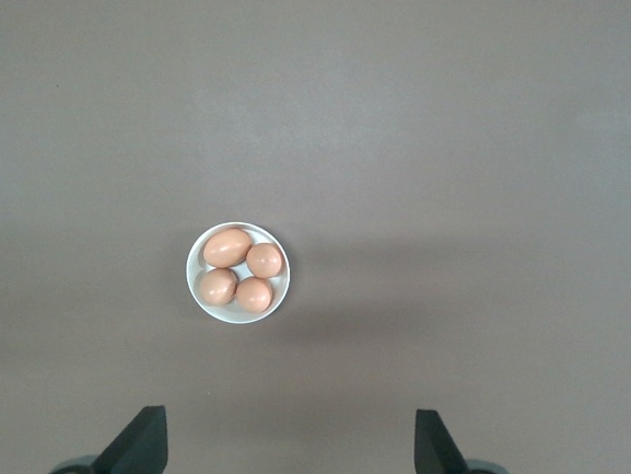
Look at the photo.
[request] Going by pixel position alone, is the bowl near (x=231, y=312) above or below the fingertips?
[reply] above
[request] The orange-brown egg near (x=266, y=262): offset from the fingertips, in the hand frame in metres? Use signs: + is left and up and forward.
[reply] +0.051, +0.025, +0.322
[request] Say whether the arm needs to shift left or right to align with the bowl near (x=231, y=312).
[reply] left
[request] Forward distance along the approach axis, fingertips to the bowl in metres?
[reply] 0.336
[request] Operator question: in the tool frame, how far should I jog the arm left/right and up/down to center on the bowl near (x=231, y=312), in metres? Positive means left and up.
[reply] +0.095, -0.036
